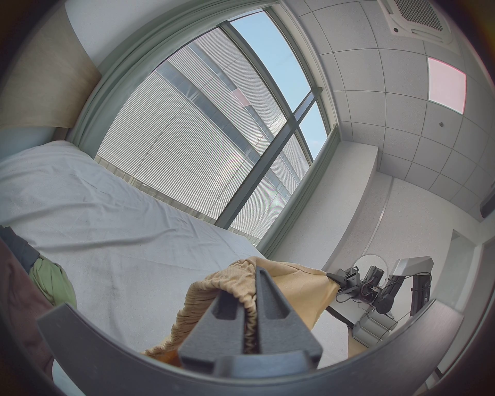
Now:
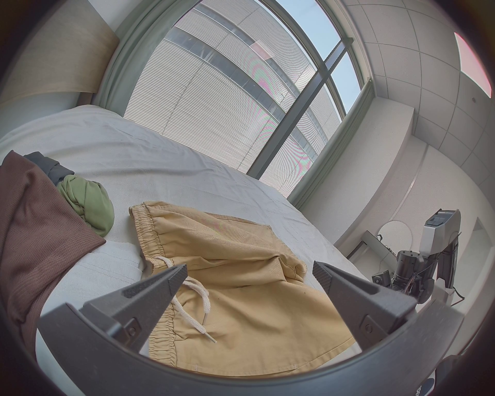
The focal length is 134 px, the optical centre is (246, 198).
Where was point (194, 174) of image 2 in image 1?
[153, 239]
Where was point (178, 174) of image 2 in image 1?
[135, 243]
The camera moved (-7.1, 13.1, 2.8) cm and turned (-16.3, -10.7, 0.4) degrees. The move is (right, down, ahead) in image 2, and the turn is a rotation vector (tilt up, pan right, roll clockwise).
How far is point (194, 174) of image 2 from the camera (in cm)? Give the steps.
Same point in image 1: (153, 239)
Lens distortion: too large to triangulate
Estimated depth ~ 55.0 cm
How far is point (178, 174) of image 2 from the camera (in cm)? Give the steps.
Same point in image 1: (135, 243)
Lens distortion: too large to triangulate
Estimated depth ~ 45.8 cm
